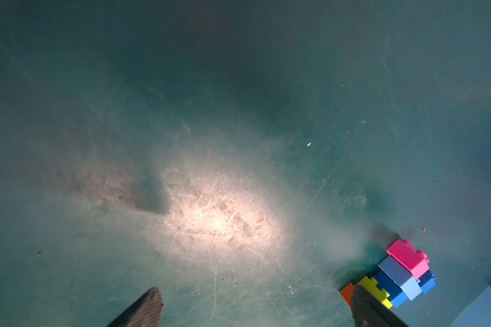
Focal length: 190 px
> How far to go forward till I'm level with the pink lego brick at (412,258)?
0.092 m.
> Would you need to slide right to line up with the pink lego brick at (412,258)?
Yes.
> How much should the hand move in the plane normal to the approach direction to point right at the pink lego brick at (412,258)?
Right by 0.180 m, then down by 0.089 m.
